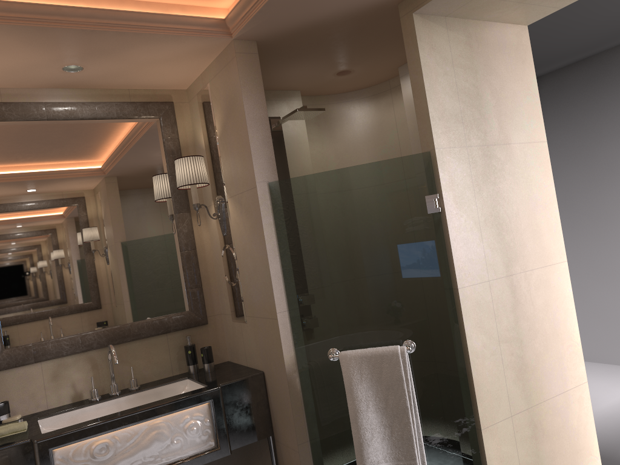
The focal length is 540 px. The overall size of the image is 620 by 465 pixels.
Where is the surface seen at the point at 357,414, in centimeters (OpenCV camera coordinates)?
(21, 81, 239)

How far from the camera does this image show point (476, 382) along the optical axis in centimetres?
239

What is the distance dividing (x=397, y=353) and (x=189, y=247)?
4.51 feet

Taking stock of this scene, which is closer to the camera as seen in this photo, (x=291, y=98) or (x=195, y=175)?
(x=195, y=175)

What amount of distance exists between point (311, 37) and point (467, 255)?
133 cm

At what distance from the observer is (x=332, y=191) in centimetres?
588

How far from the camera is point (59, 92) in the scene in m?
2.86

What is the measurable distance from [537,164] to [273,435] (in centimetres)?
194

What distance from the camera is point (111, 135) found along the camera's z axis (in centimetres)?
296

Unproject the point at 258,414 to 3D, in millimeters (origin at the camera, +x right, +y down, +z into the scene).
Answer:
(-263, 924, 2727)

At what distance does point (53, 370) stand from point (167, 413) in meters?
0.71

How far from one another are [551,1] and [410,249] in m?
3.48

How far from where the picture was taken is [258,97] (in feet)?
8.61

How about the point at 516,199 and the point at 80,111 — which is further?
the point at 80,111

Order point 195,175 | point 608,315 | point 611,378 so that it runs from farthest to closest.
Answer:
point 608,315, point 611,378, point 195,175

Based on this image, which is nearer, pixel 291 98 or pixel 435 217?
pixel 291 98

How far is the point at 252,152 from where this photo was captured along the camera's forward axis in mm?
2578

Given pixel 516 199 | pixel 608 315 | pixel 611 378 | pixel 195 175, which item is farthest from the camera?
pixel 608 315

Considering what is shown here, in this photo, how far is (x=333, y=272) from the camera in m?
5.58

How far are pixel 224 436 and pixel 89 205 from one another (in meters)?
1.39

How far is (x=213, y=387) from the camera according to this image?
2588mm

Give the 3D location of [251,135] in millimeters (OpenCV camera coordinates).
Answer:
(-281, -465, 2585)

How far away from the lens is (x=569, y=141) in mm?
4778
